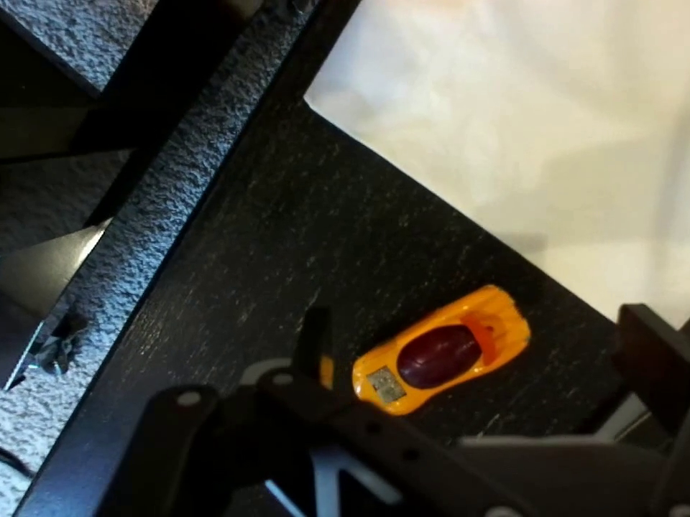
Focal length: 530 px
### Estimate how far from the lens the white paper sheet located at (560,143) is.
Estimated at 18.4 centimetres.

### Estimate how far from the lens the small orange-yellow toy car located at (442,352) is.
Estimated at 19.5 centimetres.

### Estimate how far from the lens pixel (309,156) is.
Estimated at 20.1 centimetres.

### Estimate how far from the lens pixel (611,389) is.
Estimated at 20.6 centimetres.

### Estimate how far from the lens pixel (47,61) is.
Estimated at 46.0 centimetres.

### Estimate how far from the lens pixel (530,322) is.
Estimated at 20.4 centimetres.

